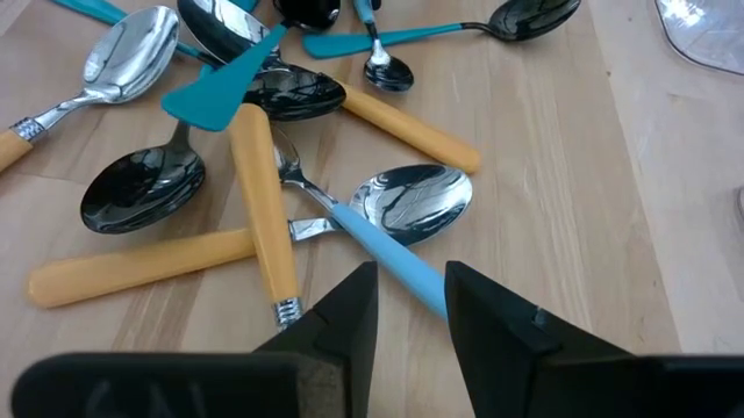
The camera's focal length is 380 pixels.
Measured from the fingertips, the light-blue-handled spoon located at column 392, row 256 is 2.3 inches away.
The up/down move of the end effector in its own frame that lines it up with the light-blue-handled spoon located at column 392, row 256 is 0.9 inches down.
